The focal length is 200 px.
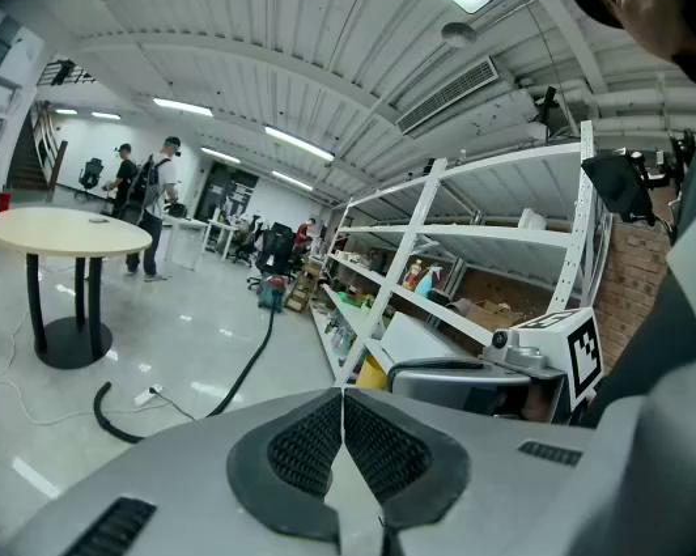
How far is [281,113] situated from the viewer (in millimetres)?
2704

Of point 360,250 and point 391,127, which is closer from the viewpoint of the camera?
point 391,127

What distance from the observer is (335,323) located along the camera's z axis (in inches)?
89.62

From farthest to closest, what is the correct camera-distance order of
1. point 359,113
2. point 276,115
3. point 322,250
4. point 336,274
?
point 322,250
point 336,274
point 276,115
point 359,113

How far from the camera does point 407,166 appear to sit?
3.123 meters

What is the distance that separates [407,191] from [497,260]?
105.4 cm

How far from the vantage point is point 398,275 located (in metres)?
1.336

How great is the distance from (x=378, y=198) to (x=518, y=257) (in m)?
1.731

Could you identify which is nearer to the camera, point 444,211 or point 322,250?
point 444,211

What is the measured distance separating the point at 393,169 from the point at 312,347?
3.369m

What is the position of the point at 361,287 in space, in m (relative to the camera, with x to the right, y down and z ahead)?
(0.226, 0.149, 3.210)

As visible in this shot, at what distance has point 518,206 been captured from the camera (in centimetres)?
106.5

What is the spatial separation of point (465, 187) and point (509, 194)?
0.318 metres

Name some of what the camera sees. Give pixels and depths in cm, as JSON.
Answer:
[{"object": "hose", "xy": [243, 378], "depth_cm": 124.0}, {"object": "vacuum cleaner", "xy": [268, 291], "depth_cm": 258.8}]

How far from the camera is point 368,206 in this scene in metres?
2.748

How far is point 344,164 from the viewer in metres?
3.831

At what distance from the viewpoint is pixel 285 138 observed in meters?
2.799

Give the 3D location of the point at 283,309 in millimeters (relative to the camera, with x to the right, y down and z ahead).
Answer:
(-974, 468, 2847)
